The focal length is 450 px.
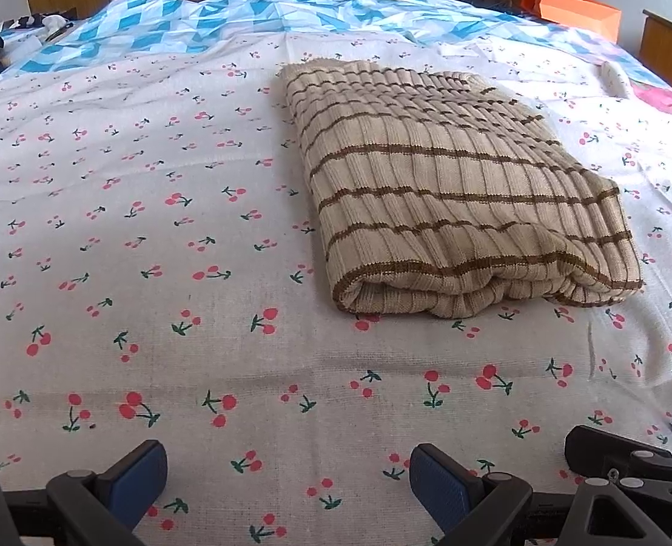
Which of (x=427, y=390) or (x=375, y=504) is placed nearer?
(x=375, y=504)

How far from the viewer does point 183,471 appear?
0.148m

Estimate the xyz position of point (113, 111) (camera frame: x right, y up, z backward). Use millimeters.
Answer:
(-205, 162, -378)

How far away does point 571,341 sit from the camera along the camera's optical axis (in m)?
0.202

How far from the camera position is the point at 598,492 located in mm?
74

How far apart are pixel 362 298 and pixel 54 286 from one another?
0.162 m

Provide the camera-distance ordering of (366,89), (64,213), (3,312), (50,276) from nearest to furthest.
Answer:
(3,312) → (50,276) → (64,213) → (366,89)

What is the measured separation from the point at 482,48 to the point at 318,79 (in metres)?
0.377

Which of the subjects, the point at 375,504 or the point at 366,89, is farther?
the point at 366,89

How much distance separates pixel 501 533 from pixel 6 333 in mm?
230

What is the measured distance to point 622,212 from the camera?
220mm

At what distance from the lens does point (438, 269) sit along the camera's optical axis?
7.72 inches

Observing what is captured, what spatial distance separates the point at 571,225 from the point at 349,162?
0.125 m

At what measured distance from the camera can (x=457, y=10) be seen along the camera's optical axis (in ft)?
3.254

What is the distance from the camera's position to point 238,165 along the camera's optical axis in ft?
0.984

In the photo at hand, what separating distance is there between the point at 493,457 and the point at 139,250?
0.662 feet

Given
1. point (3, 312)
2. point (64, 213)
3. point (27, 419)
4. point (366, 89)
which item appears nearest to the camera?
point (27, 419)

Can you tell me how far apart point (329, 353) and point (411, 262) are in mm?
52

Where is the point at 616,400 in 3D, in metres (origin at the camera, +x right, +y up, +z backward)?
(0.136, -0.054, -0.180)

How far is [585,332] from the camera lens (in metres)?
0.209

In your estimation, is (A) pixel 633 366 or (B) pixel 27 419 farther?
(A) pixel 633 366

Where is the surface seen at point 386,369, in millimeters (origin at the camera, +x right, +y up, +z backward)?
(22, -40, -186)

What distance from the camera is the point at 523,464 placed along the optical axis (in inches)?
6.22
